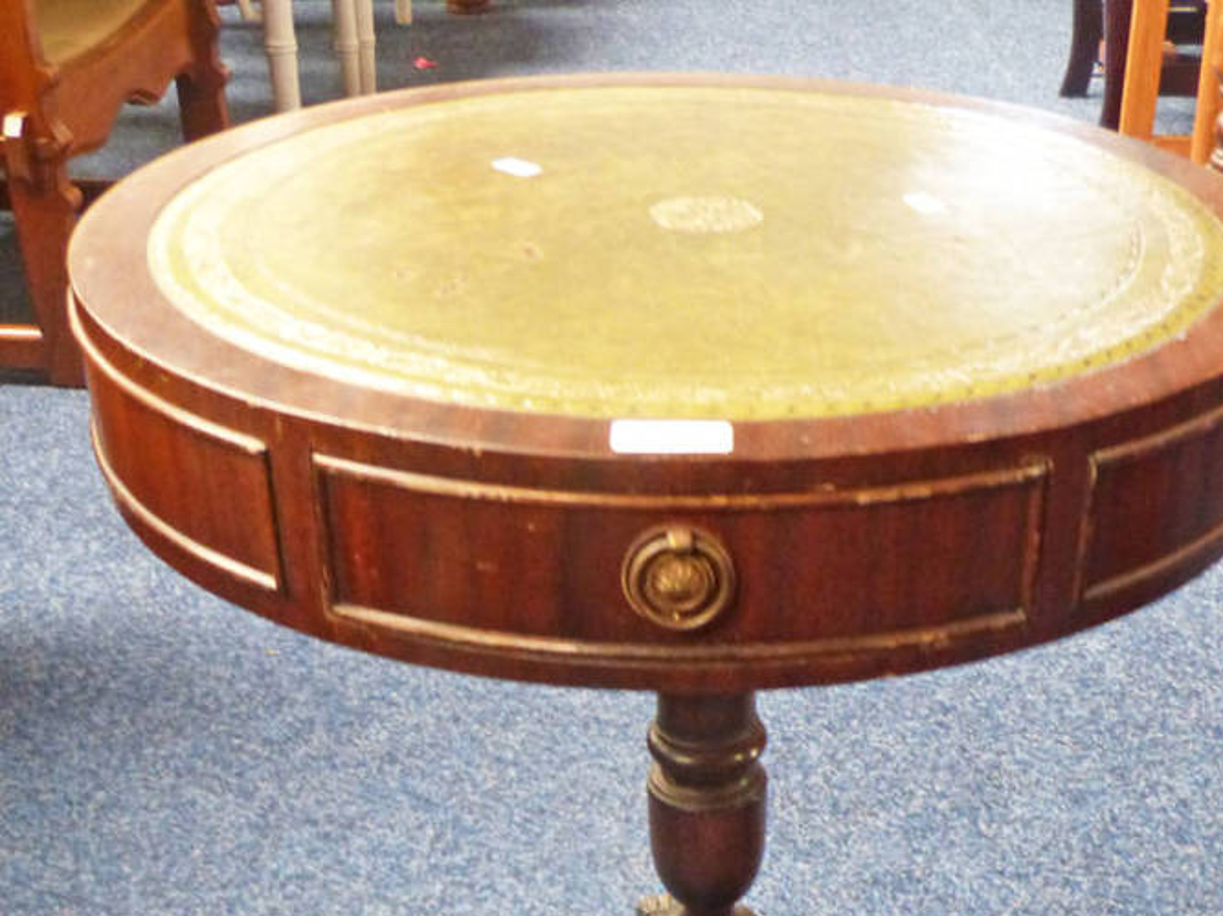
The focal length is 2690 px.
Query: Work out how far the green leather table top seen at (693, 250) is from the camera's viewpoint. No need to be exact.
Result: ~4 ft
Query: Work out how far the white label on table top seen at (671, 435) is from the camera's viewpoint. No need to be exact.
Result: ~4 ft
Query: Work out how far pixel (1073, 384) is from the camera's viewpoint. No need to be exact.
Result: ~4 ft
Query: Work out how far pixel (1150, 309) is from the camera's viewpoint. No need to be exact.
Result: ~4 ft
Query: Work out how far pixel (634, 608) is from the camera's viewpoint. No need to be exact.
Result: ~4 ft
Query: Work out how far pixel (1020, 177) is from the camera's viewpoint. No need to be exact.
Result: ~5 ft
